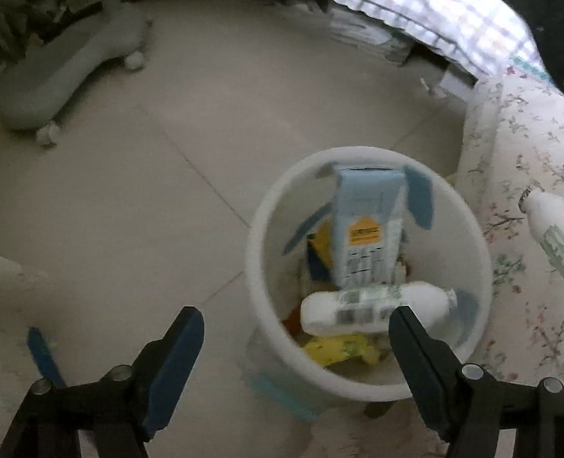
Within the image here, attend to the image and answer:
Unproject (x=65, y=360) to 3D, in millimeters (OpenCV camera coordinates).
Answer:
(-395, 233, 406)

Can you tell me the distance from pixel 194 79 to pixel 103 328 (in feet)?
2.047

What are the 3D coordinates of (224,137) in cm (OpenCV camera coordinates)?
(-12.3, -19.4, 62.1)

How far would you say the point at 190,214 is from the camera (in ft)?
1.774

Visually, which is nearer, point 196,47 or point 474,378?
point 474,378

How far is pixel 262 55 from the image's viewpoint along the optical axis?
75.9 cm

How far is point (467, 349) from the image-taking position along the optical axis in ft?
0.564

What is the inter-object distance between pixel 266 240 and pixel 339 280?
0.222 feet

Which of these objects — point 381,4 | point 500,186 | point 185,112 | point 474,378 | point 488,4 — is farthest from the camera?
point 185,112

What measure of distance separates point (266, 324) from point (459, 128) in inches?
31.39

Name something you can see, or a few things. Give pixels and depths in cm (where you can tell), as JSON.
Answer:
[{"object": "pale blue carton", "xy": [366, 219], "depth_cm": 21.6}, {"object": "round plastic trash bin", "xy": [369, 385]}, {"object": "tiled floor", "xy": [188, 105], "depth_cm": 65.9}, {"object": "white drink bottle", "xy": [374, 308], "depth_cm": 19.4}]

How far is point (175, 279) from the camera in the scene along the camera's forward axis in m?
0.487

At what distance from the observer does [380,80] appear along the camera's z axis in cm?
74.8

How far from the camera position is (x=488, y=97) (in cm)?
35.6

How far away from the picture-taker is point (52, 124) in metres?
0.577

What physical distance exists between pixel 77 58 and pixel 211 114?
46.2cm

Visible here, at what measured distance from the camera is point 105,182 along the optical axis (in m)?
0.560

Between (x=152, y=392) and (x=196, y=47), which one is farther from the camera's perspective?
(x=196, y=47)
